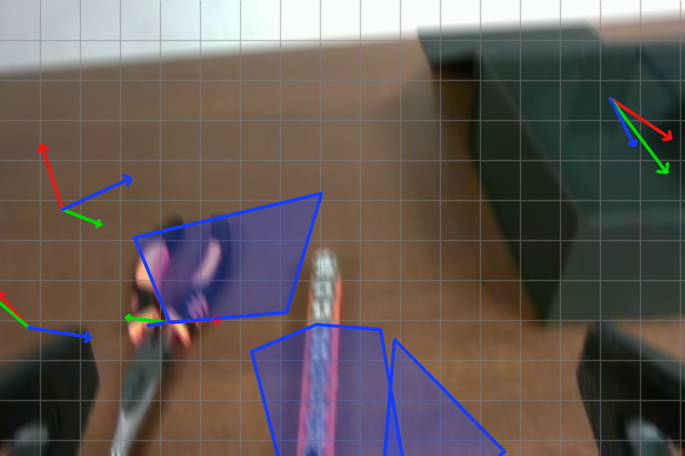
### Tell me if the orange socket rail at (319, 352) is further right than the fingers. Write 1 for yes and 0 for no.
0

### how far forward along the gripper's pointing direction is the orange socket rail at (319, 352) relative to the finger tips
12.3 cm

